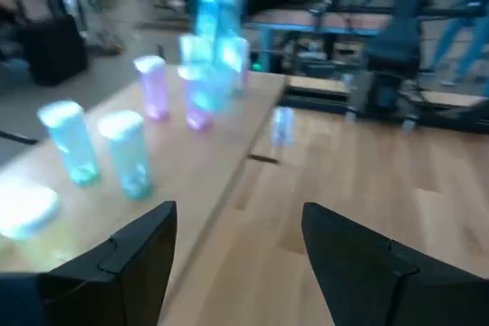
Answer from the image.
How far ahead of the fingertips is the pink bottle at column 150, row 63, measured along the gripper's pointing direction (metres)? Reply in plain English.
Answer: The approach-axis offset between the TCP and the pink bottle at column 150, row 63 is 0.209 m.
In tool terms, how much left/right and up/down until the tool tip points at the pink bottle at column 150, row 63 (metres)? Reply in plain English.
Answer: Lining the jaws up with the pink bottle at column 150, row 63 requires a translation of 0.078 m to the left and 0.051 m up.
Fingertips to the white cap at column 26, row 204: how far (metres)? Reply in plain English.
Answer: From the end effector fingertips to the white cap at column 26, row 204 it is 0.101 m.
